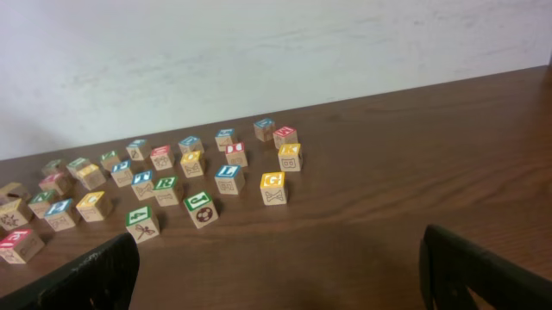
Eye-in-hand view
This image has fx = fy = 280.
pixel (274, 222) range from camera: 334 mm
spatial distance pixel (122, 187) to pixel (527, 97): 696 mm
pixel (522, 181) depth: 315 mm
